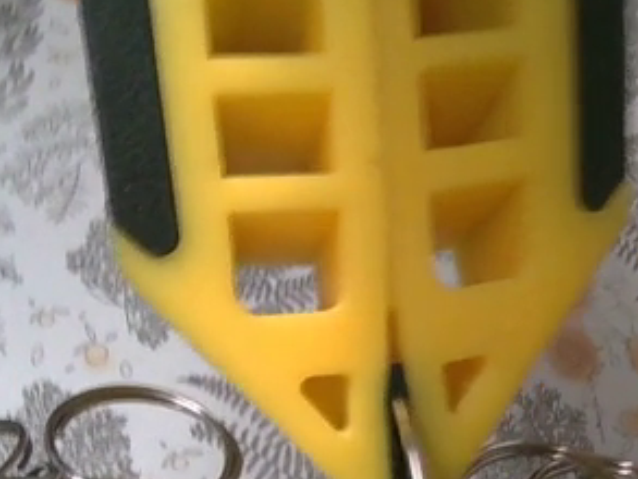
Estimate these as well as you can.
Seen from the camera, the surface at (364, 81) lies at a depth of 8 cm.
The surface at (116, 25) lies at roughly 8 cm from the camera.
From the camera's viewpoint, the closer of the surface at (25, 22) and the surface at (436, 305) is the surface at (436, 305).
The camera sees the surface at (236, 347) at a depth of 8 cm.
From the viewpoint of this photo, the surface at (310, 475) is 35 cm away.
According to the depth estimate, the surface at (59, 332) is 36 cm from the camera.
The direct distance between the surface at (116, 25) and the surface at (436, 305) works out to 4 cm.
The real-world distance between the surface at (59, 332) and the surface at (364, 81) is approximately 31 cm.
